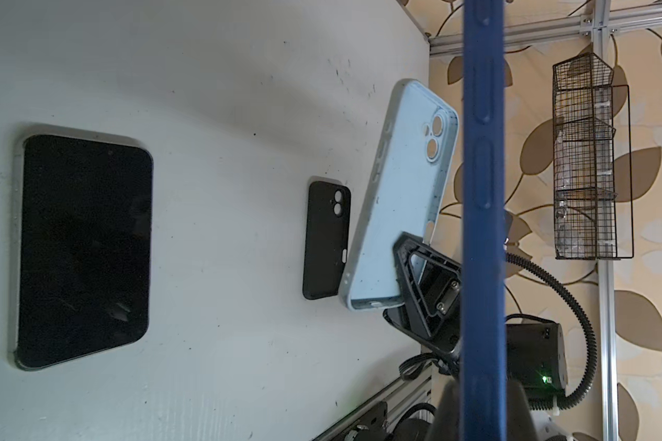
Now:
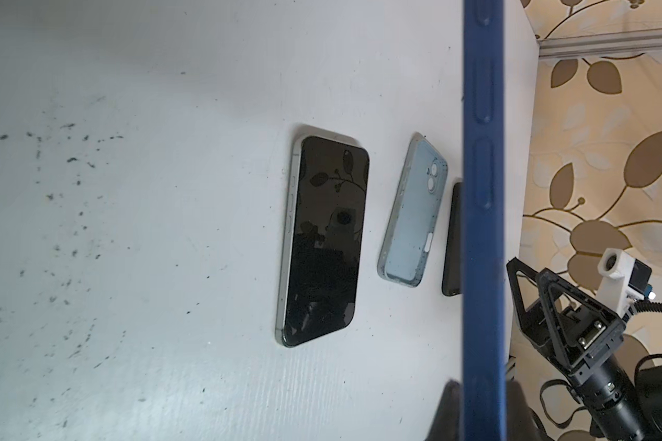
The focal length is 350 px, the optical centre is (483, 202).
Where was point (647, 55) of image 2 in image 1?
[532, 47]
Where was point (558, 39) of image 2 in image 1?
[449, 36]
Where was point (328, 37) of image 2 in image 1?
[70, 27]
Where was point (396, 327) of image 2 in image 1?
[230, 337]
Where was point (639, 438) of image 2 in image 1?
hidden
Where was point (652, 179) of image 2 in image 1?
[545, 165]
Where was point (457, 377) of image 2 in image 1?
[339, 382]
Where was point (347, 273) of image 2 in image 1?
[130, 283]
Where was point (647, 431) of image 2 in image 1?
hidden
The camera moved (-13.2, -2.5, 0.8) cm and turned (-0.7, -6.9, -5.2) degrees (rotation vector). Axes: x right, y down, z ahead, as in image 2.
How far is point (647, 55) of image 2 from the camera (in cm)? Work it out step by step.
Match in image 1: (532, 47)
Lens distortion: small, but non-square pixels can throw off triangulation
Depth by eye ≈ 83.0 cm
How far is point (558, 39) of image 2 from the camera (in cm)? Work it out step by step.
Match in image 1: (449, 36)
Lens distortion: small, but non-square pixels can throw off triangulation
Depth by eye ≈ 87.5 cm
